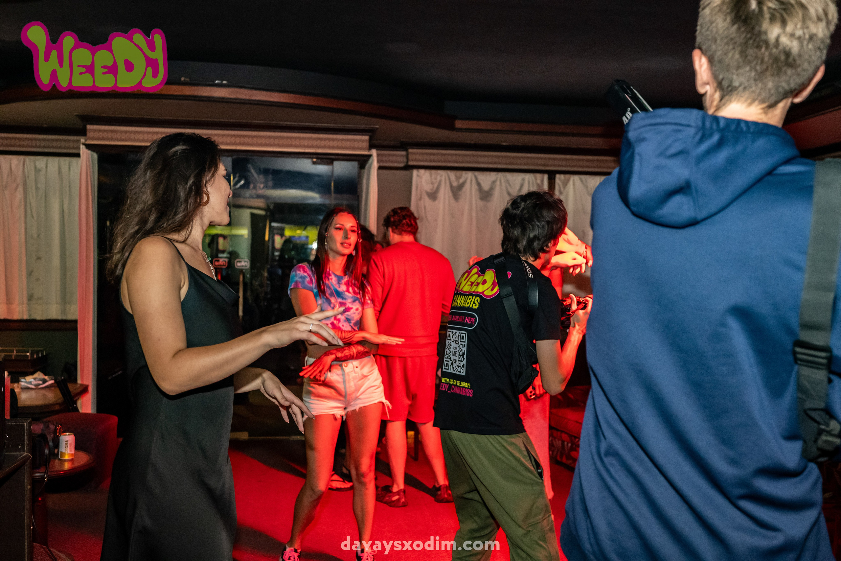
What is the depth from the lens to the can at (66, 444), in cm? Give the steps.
Edges: (66, 432), (66, 460)
True size across the line of sight ≈ 13.3 cm
Size in pixels = 460 − 432 = 28 px
Focal length ≈ 820 px
Distance from the camera = focal length × true size ÷ size in pixels = 820 × 13.3 ÷ 28 = 389.5 cm
